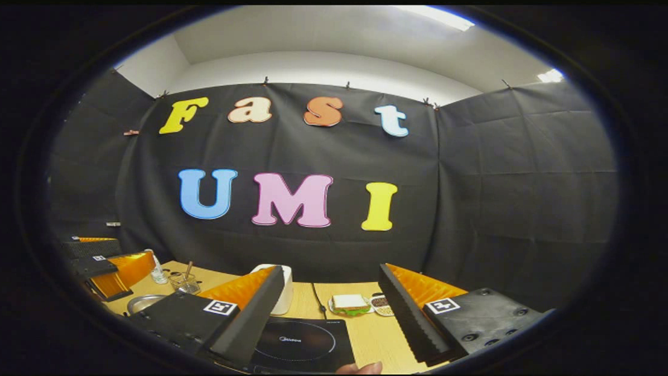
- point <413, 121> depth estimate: 35.7 in
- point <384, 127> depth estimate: 34.3 in
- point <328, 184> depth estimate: 31.8 in
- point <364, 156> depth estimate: 33.2 in
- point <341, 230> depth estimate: 31.4 in
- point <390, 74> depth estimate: 37.2 in
